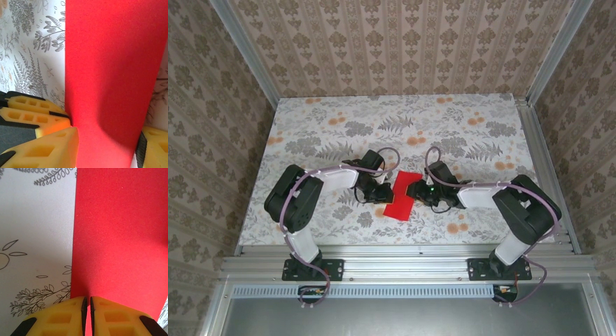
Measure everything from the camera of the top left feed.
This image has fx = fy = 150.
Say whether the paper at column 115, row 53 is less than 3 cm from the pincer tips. Nope.
